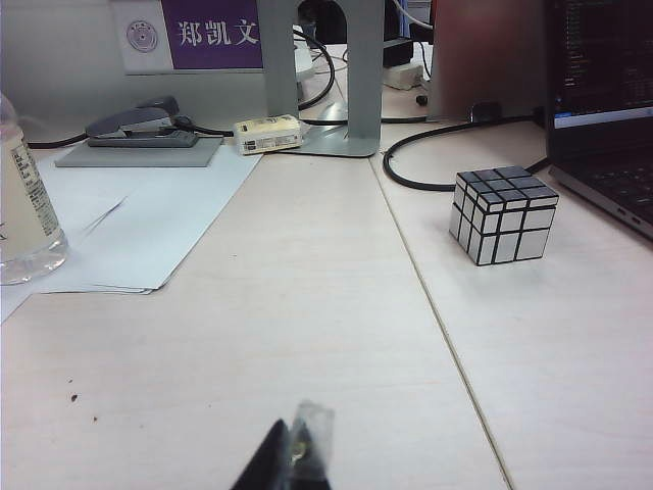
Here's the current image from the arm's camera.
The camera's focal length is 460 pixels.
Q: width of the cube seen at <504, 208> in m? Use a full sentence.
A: For the cube seen at <504, 208>, the width is 0.078 m.
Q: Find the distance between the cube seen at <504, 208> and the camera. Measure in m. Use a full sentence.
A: The cube seen at <504, 208> is at a depth of 0.341 m.
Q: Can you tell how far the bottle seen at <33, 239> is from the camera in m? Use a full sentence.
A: The z-distance from the camera to the bottle seen at <33, 239> is 0.354 m.
